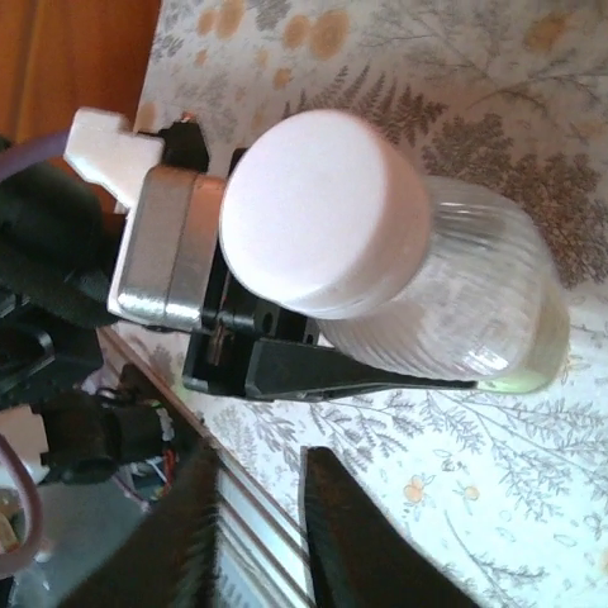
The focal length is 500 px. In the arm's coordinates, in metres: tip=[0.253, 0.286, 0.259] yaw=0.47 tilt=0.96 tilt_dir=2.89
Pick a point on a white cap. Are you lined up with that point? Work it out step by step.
White cap: pixel (327, 212)
Going straight down, the gripper lands at: (597, 396)
Error right in the picture ≈ 0.017 m, ignoring height (the point only appears left of the landing spot because of the viewpoint)
Error up in the picture ≈ 0.049 m
Picture right, in the arm's axes = (cos(yaw), sin(yaw)) = (cos(0.47), sin(0.47)) = (0.892, 0.453)
Picture up, in the arm's axes = (-sin(yaw), cos(yaw)) = (-0.453, 0.892)
Move = error right × picture right + error up × picture up = 0.017 × (0.892, 0.453) + 0.049 × (-0.453, 0.892) = (-0.007, 0.051) m
Target = tip + move = (0.253, 0.286) + (-0.007, 0.051) = (0.246, 0.337) m
Length of the move = √((-0.007)² + 0.051²) = 0.051 m
Lined up (within 0.02 m)? 0.051 ≥ 0.02, so no
